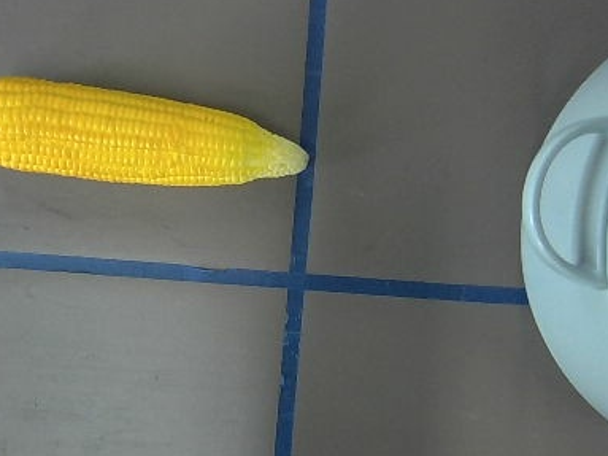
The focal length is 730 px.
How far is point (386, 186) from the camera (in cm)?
42.6
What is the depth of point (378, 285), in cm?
43.0
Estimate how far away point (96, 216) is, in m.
0.432
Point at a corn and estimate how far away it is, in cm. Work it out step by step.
Pixel: (34, 126)
Edge pixels: (134, 181), (144, 97)
Size in pixels = sqrt((144 - 134)^2 + (181 - 97)^2) = 85 px
Physical size ≈ 4.4 cm
Depth = focal length * physical size / size in pixels = 730 * 4.4 / 85 = 37.8 cm
